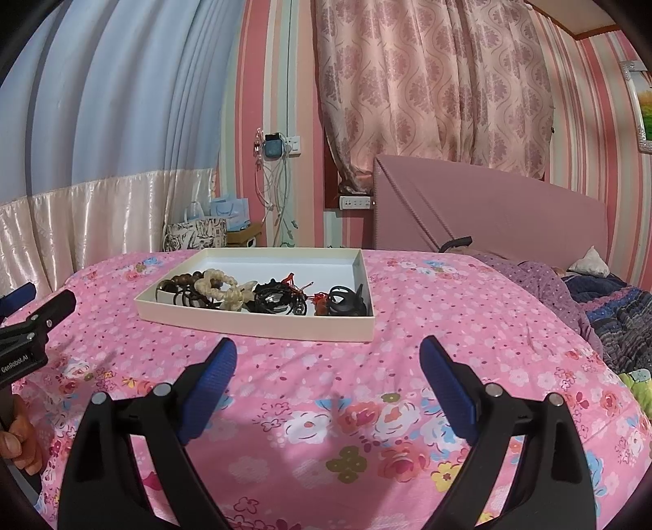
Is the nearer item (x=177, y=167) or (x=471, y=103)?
(x=177, y=167)

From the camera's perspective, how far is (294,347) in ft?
0.857

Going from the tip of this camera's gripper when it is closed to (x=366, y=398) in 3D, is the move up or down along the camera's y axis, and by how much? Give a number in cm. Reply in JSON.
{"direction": "down", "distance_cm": 7.4}

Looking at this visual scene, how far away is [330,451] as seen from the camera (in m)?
0.143

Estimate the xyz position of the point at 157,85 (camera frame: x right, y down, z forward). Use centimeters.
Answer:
(-54.2, -58.5, 50.8)

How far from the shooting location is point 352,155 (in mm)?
1079

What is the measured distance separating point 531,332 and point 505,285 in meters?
0.160

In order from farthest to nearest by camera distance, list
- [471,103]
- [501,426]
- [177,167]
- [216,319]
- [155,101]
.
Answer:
[471,103], [177,167], [155,101], [216,319], [501,426]

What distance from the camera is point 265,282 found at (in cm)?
41.7

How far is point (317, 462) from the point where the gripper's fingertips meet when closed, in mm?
95

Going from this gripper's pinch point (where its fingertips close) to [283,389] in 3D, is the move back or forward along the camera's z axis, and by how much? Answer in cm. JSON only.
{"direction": "forward", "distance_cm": 7.3}

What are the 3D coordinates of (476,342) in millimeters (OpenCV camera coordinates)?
(174, 86, 248)

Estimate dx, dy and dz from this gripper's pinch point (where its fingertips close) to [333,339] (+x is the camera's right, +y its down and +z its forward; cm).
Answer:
(0.6, 4.2, 14.1)

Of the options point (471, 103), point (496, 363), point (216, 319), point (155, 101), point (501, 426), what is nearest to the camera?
point (501, 426)

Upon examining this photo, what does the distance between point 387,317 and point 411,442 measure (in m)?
0.177

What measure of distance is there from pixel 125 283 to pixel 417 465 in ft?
1.774

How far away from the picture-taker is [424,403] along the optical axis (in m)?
0.180

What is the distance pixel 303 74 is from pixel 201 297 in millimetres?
1155

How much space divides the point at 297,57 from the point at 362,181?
733 millimetres

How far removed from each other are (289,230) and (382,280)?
0.871 meters

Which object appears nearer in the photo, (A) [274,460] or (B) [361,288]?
(A) [274,460]

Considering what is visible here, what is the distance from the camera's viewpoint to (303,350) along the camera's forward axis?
258mm

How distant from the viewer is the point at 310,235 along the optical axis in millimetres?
1220

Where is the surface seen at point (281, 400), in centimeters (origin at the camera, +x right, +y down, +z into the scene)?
(-3.8, 11.2, 19.1)

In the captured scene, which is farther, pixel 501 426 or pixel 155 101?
pixel 155 101

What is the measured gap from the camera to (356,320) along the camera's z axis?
26.1cm

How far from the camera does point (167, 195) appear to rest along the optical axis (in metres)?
0.733
